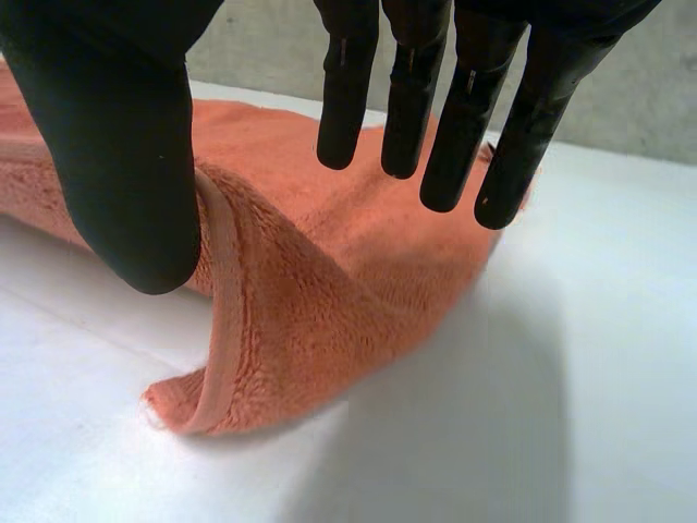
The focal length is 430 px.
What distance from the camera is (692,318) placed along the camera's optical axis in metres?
0.221

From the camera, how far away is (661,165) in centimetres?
49.1

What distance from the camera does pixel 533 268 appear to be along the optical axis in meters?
0.246

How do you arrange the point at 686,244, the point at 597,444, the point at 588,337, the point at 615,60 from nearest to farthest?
1. the point at 597,444
2. the point at 588,337
3. the point at 686,244
4. the point at 615,60

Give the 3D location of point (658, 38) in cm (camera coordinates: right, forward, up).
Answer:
(34.5, 46.7, 24.1)

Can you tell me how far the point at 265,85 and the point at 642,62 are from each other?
514 millimetres

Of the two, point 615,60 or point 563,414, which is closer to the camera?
point 563,414

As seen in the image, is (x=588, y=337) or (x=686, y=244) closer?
(x=588, y=337)

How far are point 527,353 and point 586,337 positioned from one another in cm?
3.6

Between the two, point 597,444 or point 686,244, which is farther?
point 686,244

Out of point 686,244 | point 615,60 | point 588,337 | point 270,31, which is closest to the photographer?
point 588,337

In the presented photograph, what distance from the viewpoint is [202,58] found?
723mm

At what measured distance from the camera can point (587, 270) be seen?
0.815 feet

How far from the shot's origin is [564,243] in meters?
0.268

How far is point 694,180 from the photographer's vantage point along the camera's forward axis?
0.451 meters

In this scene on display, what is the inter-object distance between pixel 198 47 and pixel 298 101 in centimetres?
21.7

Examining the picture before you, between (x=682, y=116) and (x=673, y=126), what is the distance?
1.3 centimetres

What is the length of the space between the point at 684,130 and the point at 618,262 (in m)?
0.359

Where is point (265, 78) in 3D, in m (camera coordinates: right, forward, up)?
(-0.128, 0.688, 0.288)

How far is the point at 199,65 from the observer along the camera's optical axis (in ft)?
2.396

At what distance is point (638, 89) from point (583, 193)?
0.228 meters

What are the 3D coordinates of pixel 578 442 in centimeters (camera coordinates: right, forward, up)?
(8.9, 16.2, -7.1)

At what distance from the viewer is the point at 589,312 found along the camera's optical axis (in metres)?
0.221
